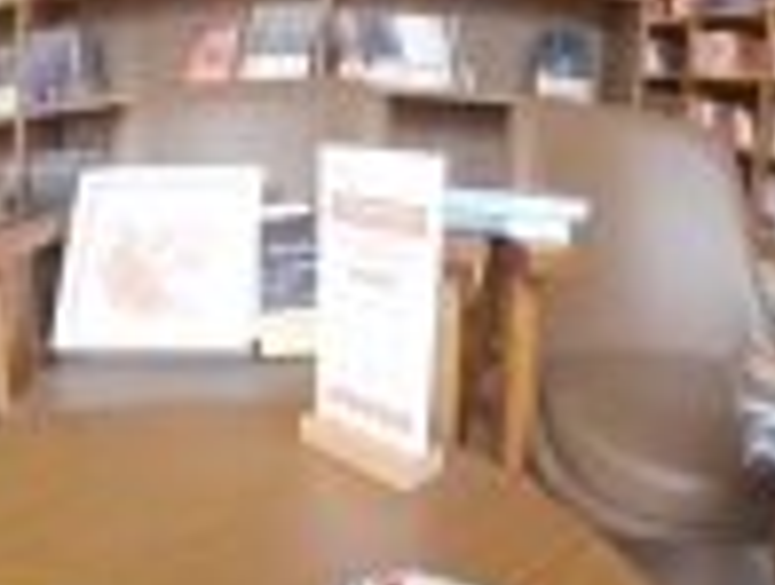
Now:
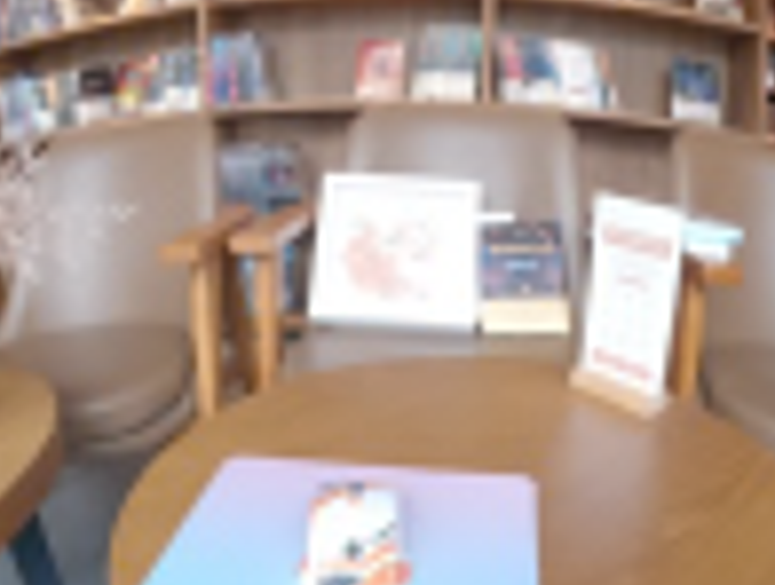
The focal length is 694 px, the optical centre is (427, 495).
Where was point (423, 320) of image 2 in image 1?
[189, 342]
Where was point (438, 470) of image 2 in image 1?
out of view
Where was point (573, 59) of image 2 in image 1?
[421, 34]
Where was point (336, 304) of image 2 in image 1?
[87, 329]
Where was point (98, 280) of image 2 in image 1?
out of view
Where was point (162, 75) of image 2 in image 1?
out of view
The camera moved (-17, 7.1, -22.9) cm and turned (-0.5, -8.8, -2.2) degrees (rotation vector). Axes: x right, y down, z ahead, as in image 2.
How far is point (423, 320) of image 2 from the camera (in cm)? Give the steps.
In image 1: (189, 342)
Lens distortion: too large to triangulate
Estimated depth ≈ 115.9 cm
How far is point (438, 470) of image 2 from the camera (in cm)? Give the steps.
In image 1: out of view, so can't triangulate
Estimated depth ≈ 58.3 cm
